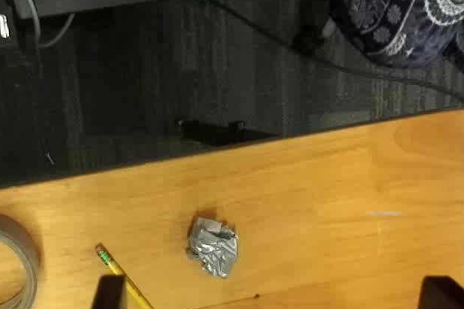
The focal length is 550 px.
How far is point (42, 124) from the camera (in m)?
1.388
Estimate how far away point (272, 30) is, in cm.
138.1
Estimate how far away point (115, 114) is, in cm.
139.5
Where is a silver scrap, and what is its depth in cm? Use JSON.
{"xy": [214, 239], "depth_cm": 47.5}
